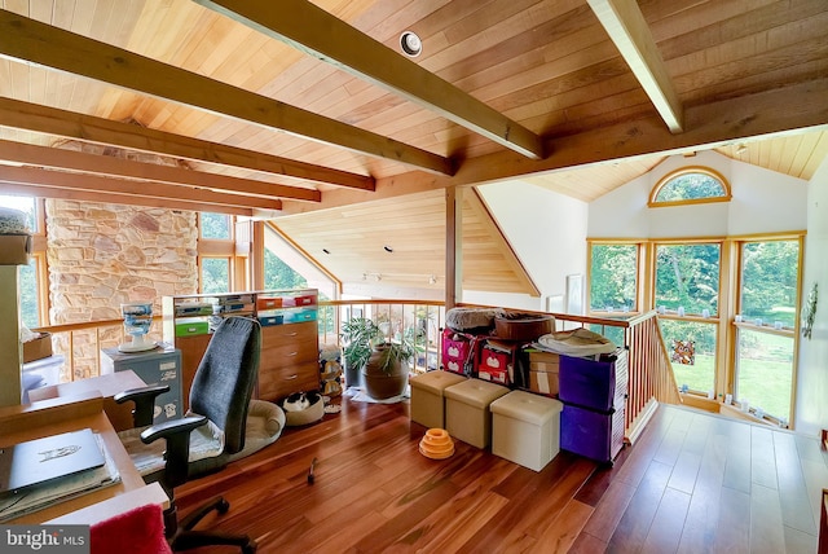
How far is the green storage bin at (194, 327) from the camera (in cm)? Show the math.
Endpoints: (174, 328), (209, 325)
Physical size ≈ 29.7 cm
Apparent size = √((209 − 174)² + (328 − 325)²) = 35 px
Focal length ≈ 370 px
Depth = focal length × physical size ÷ apparent size = 370 × 29.7 ÷ 35 = 314.0 cm
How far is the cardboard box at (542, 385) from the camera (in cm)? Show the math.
Endpoints: (529, 383), (558, 383)
Physical size ≈ 21.6 cm
Apparent size = 558 − 529 = 29 px
Depth = focal length × physical size ÷ apparent size = 370 × 21.6 ÷ 29 = 275.6 cm
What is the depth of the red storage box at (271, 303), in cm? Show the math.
Endpoints: (256, 303), (282, 303)
Physical size ≈ 23.8 cm
Apparent size = 282 − 256 = 26 px
Depth = focal length × physical size ÷ apparent size = 370 × 23.8 ÷ 26 = 338.7 cm
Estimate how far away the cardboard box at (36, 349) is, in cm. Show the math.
Endpoints: (50, 334), (23, 363)
Physical size ≈ 26.4 cm
Apparent size = √((50 − 23)² + (363 − 334)²) = 40 px
Depth = focal length × physical size ÷ apparent size = 370 × 26.4 ÷ 40 = 244.2 cm
